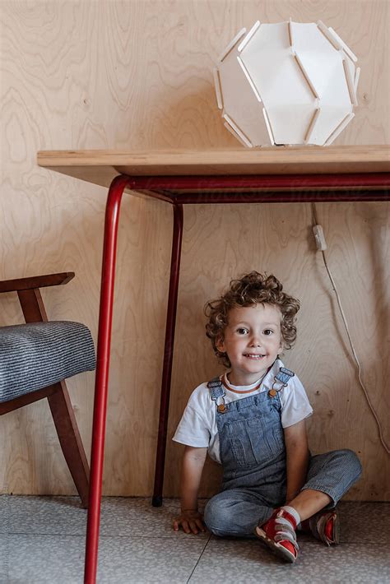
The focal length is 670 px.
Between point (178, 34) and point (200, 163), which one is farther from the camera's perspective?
point (178, 34)

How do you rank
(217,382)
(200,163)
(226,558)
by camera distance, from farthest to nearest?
(217,382)
(226,558)
(200,163)

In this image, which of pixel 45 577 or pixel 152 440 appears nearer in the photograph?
pixel 45 577

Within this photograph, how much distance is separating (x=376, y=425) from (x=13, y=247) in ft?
3.05

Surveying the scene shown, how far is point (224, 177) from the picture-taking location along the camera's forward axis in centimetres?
105

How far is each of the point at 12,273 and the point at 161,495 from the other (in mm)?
619

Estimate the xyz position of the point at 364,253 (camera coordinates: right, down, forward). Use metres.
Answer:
(0.38, -0.08, 1.48)

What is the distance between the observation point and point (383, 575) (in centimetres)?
109

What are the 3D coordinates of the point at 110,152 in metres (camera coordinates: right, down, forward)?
(-0.12, -0.20, 0.97)

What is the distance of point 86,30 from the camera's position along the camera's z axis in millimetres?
1528

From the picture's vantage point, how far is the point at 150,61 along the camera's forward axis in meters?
1.51

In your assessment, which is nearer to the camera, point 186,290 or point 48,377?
point 48,377

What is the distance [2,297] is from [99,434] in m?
0.67

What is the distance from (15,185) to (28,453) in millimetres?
635

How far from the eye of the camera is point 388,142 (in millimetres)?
1447

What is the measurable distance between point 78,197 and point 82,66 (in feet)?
0.99

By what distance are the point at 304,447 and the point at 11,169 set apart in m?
0.91

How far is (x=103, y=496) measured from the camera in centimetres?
155

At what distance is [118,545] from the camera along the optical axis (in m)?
1.24

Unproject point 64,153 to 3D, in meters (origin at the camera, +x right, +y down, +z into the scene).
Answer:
(-0.19, -0.20, 0.97)

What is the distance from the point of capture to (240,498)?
131 cm

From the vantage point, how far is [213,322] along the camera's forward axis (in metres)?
1.42

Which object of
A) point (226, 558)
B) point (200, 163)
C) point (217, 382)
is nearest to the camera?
point (200, 163)
